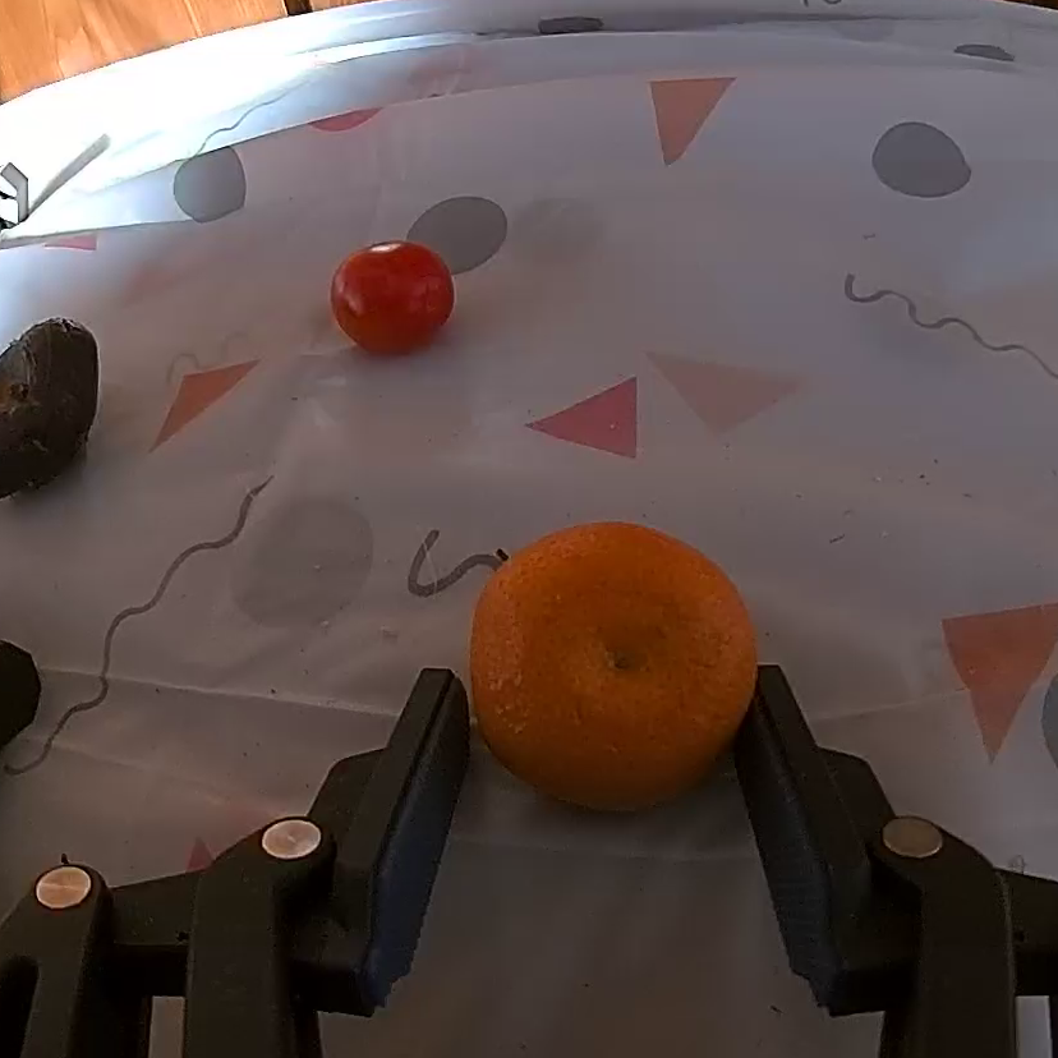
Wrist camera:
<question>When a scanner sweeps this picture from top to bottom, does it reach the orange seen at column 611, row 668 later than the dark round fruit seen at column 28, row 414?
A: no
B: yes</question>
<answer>B: yes</answer>
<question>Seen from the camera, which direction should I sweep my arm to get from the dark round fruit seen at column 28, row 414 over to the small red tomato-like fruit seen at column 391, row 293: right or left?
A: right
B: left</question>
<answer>A: right</answer>
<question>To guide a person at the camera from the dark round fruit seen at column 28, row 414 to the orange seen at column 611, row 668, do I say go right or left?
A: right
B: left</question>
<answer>A: right</answer>
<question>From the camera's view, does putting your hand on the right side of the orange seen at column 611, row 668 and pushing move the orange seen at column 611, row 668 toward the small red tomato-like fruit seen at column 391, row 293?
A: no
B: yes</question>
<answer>B: yes</answer>
